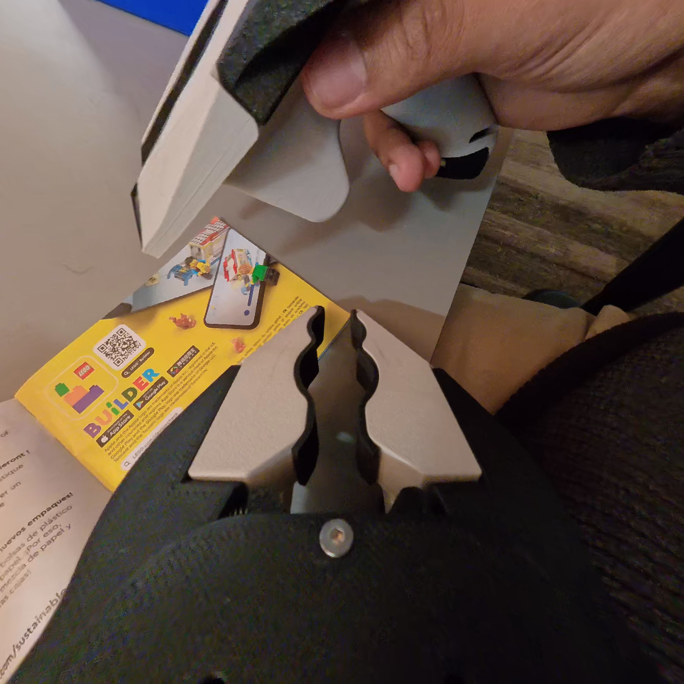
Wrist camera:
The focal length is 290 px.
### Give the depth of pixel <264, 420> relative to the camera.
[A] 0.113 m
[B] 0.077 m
B

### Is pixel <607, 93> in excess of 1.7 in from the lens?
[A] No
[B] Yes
B

